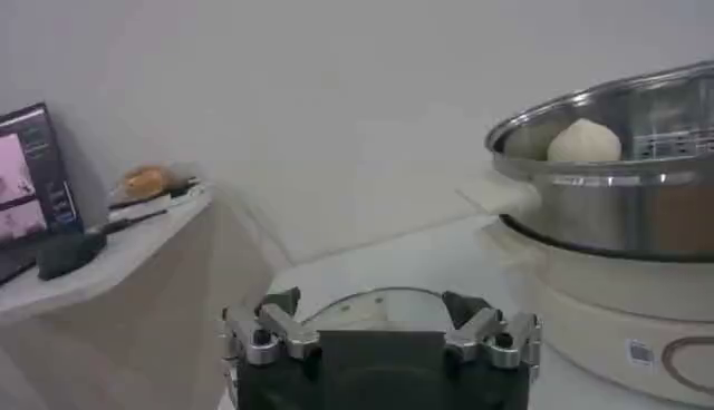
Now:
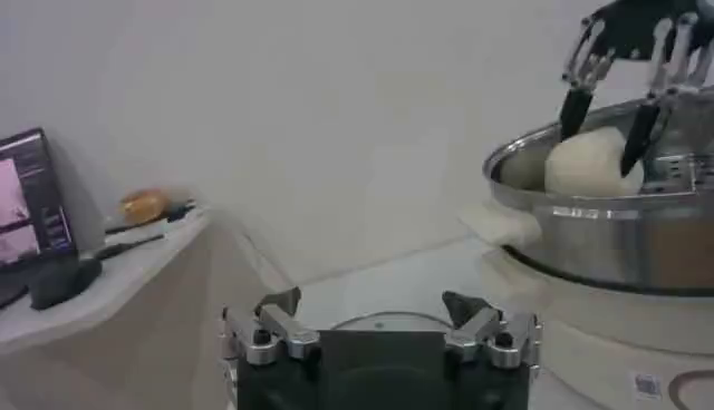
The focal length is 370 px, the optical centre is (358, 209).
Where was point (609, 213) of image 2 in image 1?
[610, 180]
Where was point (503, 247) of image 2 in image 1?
[501, 217]
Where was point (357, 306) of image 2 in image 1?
[358, 282]
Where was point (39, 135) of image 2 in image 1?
[42, 110]
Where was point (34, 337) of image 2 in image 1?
[41, 304]
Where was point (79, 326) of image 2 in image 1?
[85, 295]
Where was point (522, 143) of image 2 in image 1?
[526, 117]
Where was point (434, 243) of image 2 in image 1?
[436, 221]
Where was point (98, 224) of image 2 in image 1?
[103, 199]
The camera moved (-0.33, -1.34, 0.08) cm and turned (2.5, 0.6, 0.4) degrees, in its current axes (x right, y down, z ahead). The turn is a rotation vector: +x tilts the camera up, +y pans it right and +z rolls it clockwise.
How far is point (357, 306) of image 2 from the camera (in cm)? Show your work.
Same point in image 1: (358, 282)
Lens distortion: small
Without the rotation = (358, 282) rotated by (-2.5, -0.6, -0.4) degrees = (355, 299)
Disparity in y = 299 − 306 = -7 px, too small to triangulate
Depth ≈ 62.7 cm
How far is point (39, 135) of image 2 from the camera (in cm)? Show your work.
Same point in image 1: (42, 110)
Lens distortion: small
Without the rotation = (42, 110) rotated by (-2.5, -0.6, -0.4) degrees = (38, 129)
Disparity in y = 129 − 135 = -6 px, too small to triangulate
Depth ≈ 69.1 cm
